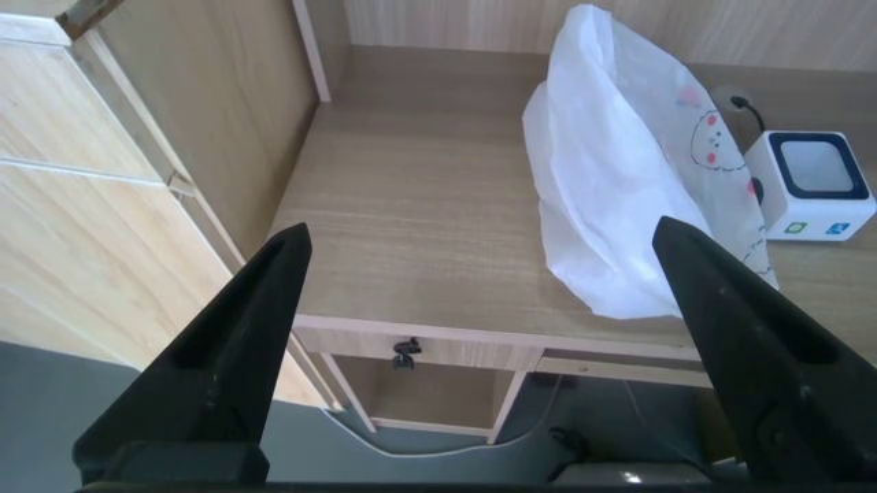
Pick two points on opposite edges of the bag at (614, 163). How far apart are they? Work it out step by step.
Actual size ≈ 21.9 cm
Endpoints: (535, 180), (732, 139)
Size in pixels = √((732 − 535)² + (180 − 139)²) = 201 px
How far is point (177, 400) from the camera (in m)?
0.076
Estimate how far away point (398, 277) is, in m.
0.464
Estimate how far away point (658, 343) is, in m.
0.422
